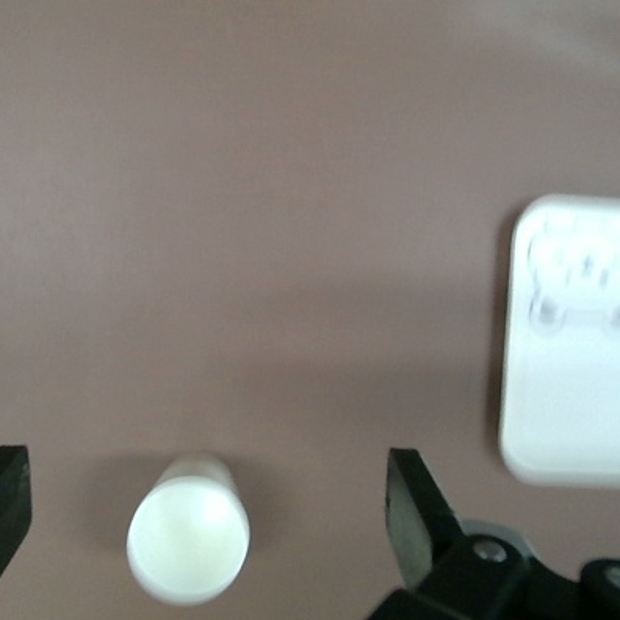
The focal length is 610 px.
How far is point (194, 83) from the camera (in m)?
0.474
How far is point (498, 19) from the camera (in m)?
0.493
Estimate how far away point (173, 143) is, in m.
0.473
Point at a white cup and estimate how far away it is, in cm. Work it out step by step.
Pixel: (187, 540)
Edge pixels: (146, 498), (239, 569)
Size in pixels = sqrt((239 - 146)^2 + (569 - 498)^2) = 117 px
Real size ≈ 7.6 cm
Distance = focal length * real size / size in pixels = 610 * 7.6 / 117 = 39.6 cm
